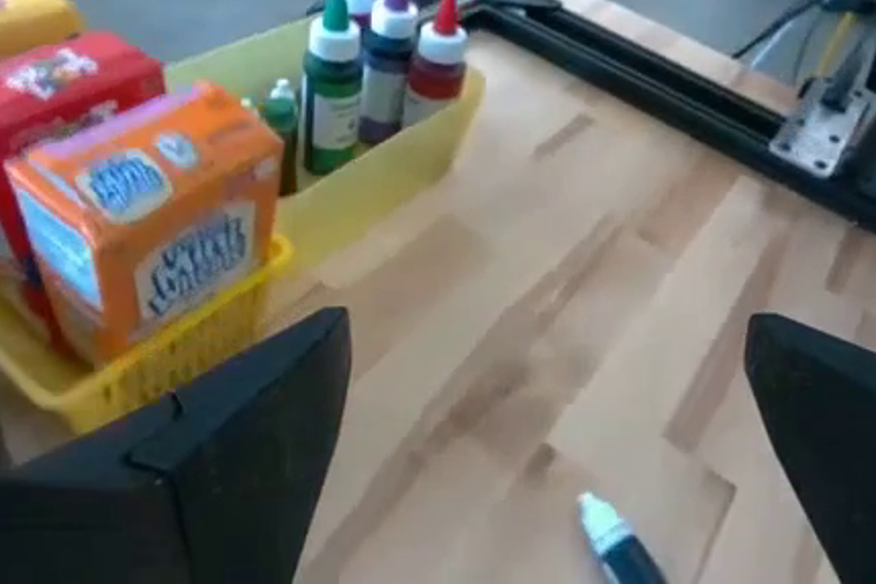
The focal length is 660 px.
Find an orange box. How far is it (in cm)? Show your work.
Location: (148, 195)
Endpoints: (40, 266), (278, 170)
Apparent span = sqrt((278 - 40)^2 + (266 - 170)^2) = 257 px
True span ≈ 8.6 cm
Distance from the camera = focal length * true span / apparent span = 660 * 8.6 / 257 = 22.1 cm
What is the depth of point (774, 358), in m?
0.099
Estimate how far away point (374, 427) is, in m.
0.304
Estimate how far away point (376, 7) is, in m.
0.400
